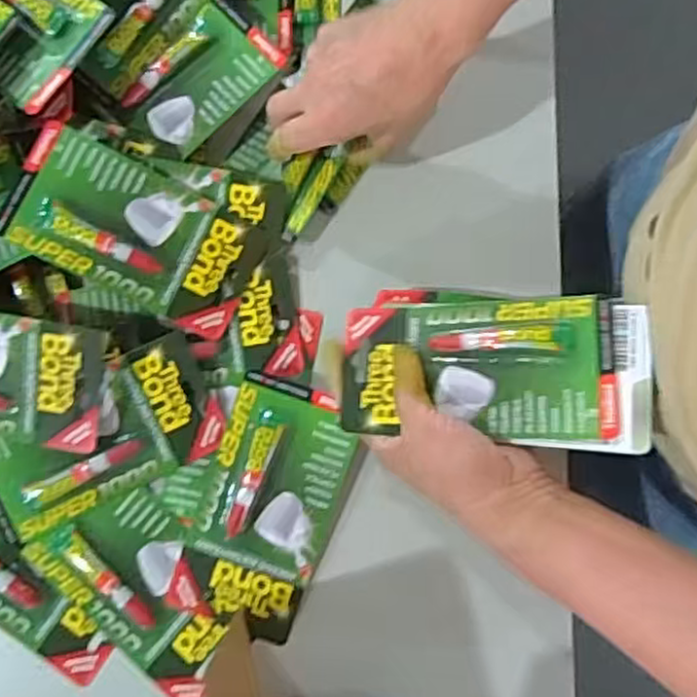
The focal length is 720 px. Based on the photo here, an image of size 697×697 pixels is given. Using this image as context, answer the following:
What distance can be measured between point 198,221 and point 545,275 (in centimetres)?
24.6

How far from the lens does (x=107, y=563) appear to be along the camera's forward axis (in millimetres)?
478

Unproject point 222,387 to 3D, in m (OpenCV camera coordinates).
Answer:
(-0.090, 0.027, 0.502)

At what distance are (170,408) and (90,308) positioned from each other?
94 mm

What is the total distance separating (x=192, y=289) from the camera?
492 mm

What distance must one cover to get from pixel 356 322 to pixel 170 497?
0.174 metres

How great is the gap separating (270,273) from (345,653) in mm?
260

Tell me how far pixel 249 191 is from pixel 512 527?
0.912ft

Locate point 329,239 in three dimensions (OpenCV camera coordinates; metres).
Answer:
(-0.016, -0.079, 0.518)

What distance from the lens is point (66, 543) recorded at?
485 millimetres

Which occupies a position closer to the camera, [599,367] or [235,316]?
[599,367]

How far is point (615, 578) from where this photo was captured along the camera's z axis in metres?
0.381

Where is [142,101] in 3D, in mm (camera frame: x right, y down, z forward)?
(-148, -176, 498)

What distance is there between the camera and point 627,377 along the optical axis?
0.421 meters

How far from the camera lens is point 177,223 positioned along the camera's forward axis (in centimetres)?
48.7

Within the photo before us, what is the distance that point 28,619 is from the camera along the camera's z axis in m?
0.473

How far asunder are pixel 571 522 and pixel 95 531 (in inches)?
11.96

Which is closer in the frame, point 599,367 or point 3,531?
point 599,367

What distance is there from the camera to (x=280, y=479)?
18.88 inches

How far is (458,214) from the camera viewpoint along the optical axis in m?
0.525

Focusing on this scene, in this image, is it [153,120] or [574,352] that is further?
[153,120]
